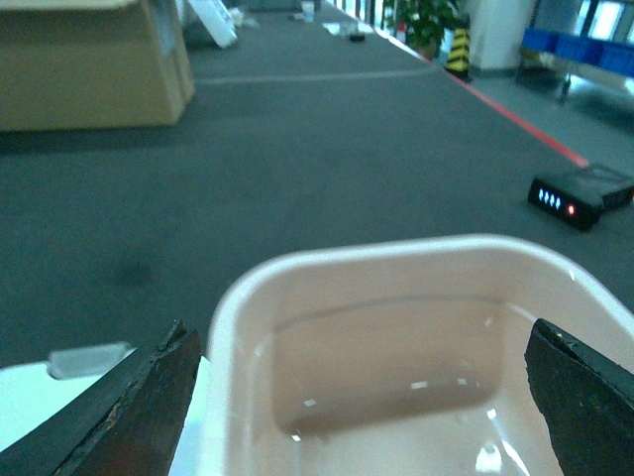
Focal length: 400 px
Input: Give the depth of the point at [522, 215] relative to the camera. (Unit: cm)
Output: 59.1 cm
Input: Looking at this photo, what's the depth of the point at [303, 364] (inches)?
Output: 11.7 in
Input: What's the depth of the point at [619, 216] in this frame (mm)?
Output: 586 mm
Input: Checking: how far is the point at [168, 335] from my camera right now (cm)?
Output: 8.9 cm
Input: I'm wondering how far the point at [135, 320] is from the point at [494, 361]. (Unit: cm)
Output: 36.0 cm
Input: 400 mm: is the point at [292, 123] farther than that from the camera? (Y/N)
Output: Y
